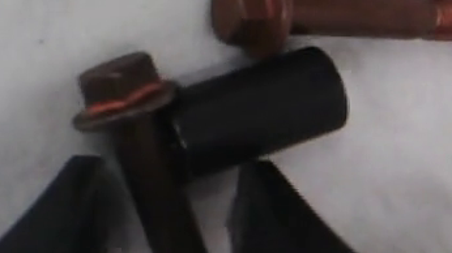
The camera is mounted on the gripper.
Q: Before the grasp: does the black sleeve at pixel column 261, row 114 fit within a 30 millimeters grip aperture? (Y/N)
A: Y
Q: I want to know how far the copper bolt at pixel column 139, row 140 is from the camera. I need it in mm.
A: 114
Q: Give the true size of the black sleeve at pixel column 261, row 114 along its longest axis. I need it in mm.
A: 35
